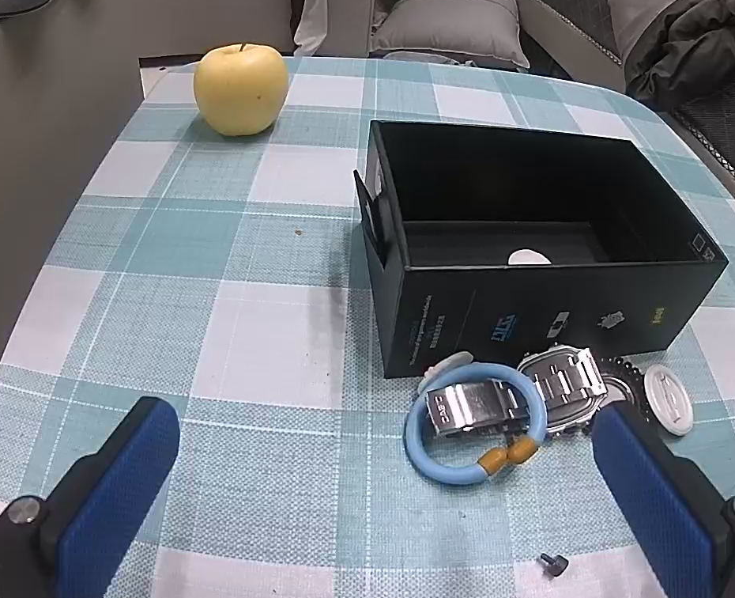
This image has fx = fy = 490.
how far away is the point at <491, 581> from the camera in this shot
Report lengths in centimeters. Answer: 16.5 cm.
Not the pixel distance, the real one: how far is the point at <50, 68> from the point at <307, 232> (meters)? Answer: 0.261 m.
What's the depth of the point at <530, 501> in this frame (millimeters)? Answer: 190 mm.
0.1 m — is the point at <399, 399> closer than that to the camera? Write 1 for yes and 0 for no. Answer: 0
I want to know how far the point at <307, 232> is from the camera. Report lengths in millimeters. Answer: 295 mm.
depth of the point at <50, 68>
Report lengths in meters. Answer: 0.297 m.
